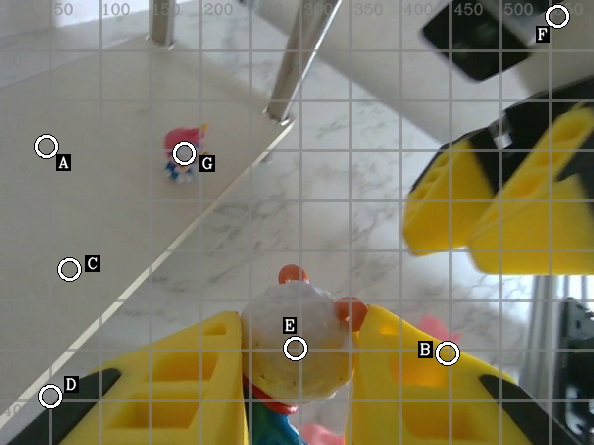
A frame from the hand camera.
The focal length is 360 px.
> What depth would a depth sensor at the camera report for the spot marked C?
23.5 centimeters
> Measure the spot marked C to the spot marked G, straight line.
11.6 centimeters
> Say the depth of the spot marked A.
28.2 centimeters
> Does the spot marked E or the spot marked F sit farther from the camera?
the spot marked F
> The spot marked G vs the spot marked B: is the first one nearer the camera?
no
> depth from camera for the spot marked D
24.5 centimeters
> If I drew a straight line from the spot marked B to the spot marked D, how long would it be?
28.0 centimeters
